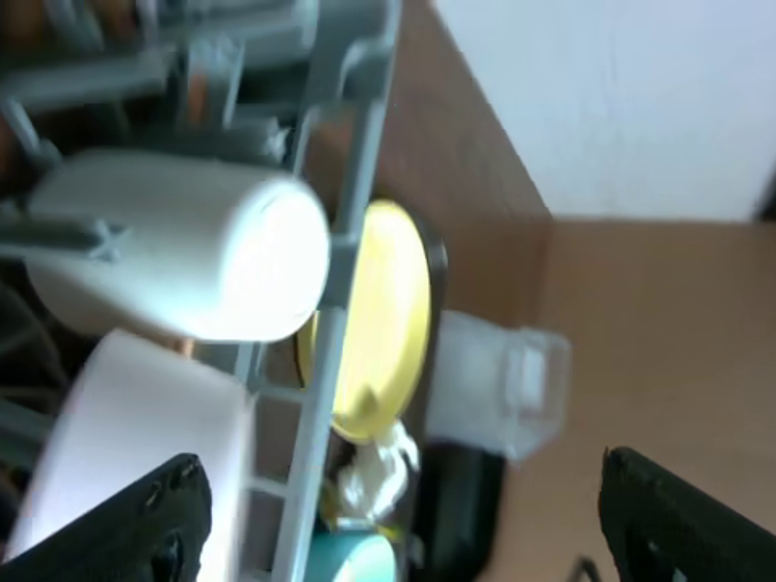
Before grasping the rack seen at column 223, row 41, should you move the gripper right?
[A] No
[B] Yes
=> A
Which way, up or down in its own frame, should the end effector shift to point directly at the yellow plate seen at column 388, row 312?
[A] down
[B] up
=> A
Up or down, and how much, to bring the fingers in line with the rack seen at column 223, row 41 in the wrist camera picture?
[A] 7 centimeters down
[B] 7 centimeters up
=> B
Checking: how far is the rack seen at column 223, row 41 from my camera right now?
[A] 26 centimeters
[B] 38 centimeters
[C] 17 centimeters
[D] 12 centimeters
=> A
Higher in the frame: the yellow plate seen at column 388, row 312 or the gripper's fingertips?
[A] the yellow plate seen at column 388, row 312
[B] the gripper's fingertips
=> A
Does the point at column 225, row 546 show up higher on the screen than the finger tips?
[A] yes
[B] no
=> B
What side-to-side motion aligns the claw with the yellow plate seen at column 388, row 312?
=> 1 centimeter left.
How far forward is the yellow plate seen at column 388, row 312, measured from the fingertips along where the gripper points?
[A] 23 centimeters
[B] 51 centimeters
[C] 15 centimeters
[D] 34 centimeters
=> D
